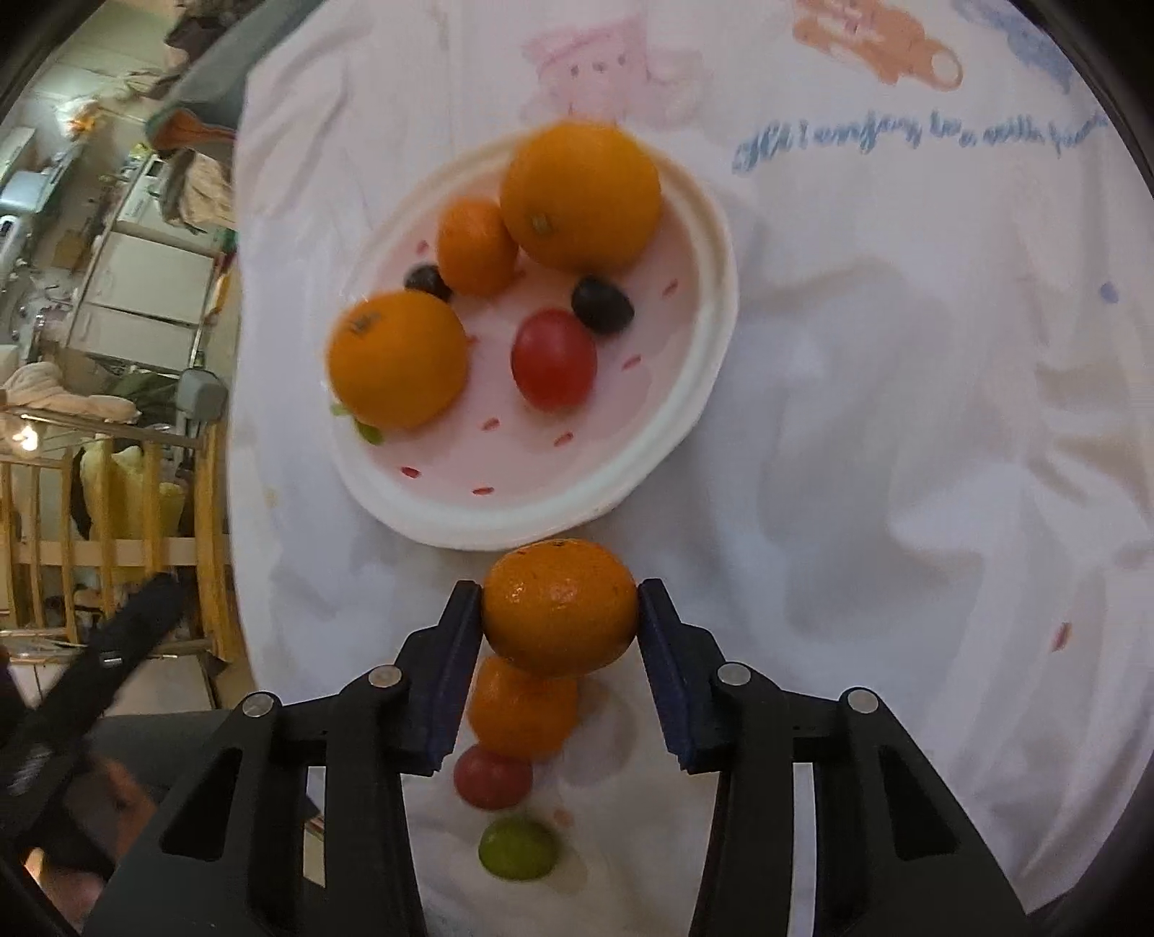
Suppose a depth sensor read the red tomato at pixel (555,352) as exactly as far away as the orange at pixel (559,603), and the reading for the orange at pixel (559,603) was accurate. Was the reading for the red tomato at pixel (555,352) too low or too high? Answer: too low
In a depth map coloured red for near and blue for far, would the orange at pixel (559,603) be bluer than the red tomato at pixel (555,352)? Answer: no
